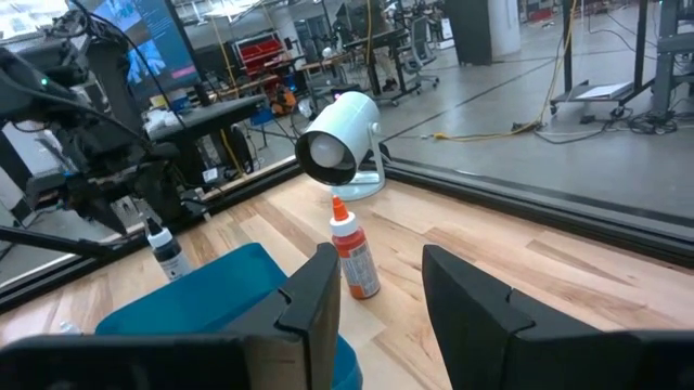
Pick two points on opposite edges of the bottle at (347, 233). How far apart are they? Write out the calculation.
Physical span ≈ 12.0 cm
Edge pixels: (334, 196), (369, 297)
Span in pixels = √((369 - 334)² + (297 - 196)²) = 107 px
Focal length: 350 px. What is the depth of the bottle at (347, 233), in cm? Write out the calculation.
Depth = focal length × physical span / span in pixels = 350 × 12.0 / 107 = 39.3 cm
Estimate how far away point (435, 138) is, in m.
3.342
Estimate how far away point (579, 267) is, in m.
0.348
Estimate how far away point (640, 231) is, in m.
0.351
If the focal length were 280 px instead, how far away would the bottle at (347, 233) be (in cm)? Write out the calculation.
Depth = focal length × physical span / span in pixels = 280 × 12.0 / 107 = 31.4 cm
